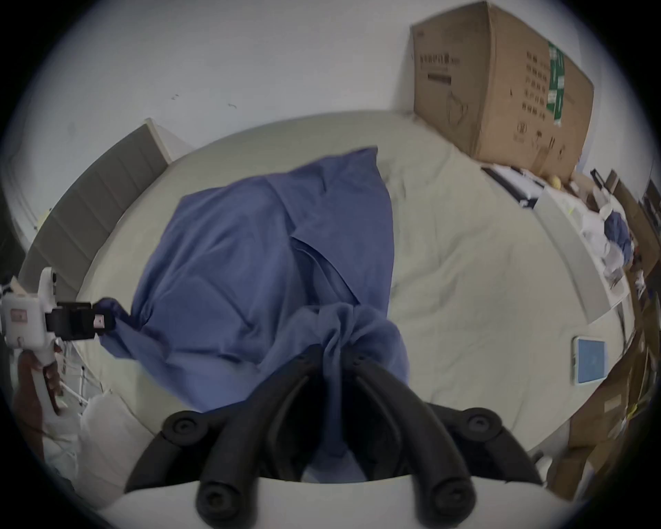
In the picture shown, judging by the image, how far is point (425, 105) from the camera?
588 mm

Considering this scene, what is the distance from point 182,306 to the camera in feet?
0.710

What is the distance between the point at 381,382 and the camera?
66mm

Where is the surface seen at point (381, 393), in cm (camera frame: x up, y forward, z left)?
(-4.6, 5.9, -1.9)

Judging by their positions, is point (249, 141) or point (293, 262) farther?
point (249, 141)

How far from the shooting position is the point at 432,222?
0.865 feet

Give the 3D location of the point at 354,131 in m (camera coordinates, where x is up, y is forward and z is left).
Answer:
(0.422, 0.526, -0.076)

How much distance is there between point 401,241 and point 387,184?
13.9 cm

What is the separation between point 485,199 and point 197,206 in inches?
23.76

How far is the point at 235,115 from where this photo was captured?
0.768 meters

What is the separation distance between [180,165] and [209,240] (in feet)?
2.809

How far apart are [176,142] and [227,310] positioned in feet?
4.386

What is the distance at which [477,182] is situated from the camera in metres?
0.320

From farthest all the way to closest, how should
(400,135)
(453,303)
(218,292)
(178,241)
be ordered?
(400,135) → (178,241) → (218,292) → (453,303)

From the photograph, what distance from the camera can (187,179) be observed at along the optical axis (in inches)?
21.04

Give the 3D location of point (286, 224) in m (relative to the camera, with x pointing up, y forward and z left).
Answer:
(0.058, 0.268, 0.061)

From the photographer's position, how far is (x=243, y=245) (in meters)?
0.261

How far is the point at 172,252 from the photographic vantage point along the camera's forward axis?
293 millimetres

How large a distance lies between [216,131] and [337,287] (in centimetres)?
119.4

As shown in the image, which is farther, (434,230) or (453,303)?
(434,230)

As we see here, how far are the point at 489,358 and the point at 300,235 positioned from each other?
0.265 m

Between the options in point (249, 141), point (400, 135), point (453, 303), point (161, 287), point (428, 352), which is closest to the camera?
point (428, 352)

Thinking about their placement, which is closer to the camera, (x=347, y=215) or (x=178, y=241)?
(x=347, y=215)
